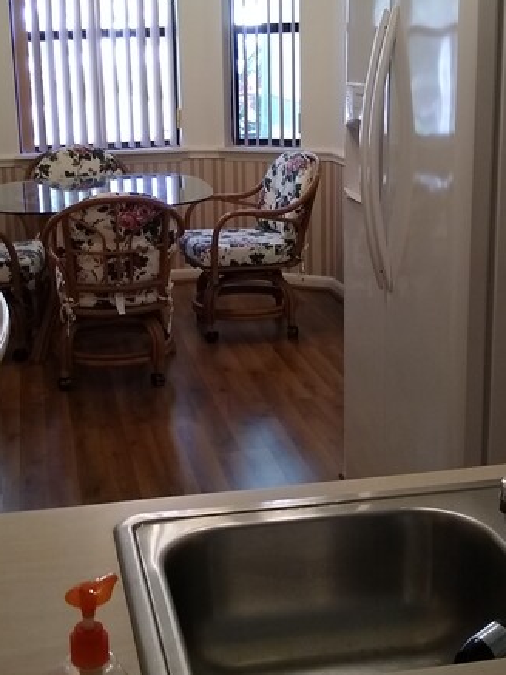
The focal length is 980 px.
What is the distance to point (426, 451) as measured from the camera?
270 centimetres

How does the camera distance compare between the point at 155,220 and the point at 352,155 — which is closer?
the point at 352,155

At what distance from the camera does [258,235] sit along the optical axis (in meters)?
5.21

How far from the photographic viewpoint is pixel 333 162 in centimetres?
573

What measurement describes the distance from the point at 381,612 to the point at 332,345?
3772 millimetres

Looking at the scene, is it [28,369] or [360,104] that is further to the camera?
[28,369]

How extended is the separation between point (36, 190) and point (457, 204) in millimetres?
3152

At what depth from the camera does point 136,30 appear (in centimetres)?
592

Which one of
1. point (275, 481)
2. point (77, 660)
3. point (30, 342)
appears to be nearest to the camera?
point (77, 660)

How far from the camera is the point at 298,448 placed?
3.79 meters

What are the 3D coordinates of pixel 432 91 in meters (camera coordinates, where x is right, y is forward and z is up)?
(0.45, 2.46, 0.62)

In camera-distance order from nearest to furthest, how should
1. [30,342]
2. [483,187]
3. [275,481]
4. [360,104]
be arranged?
[483,187]
[360,104]
[275,481]
[30,342]

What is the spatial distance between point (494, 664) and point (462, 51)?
1.93m

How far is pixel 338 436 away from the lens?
3.90m

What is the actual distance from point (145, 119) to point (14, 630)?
542 cm

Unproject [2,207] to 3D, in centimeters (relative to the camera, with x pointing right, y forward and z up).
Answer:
(-121, 464, 62)

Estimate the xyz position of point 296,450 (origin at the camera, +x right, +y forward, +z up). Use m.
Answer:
(0.16, 3.78, -0.42)

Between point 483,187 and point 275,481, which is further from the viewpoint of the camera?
point 275,481

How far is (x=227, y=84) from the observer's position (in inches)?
237

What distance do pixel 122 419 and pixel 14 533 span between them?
3.01 m

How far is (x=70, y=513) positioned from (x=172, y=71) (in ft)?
17.0

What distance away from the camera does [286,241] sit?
199 inches

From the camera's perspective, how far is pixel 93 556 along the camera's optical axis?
1071 mm
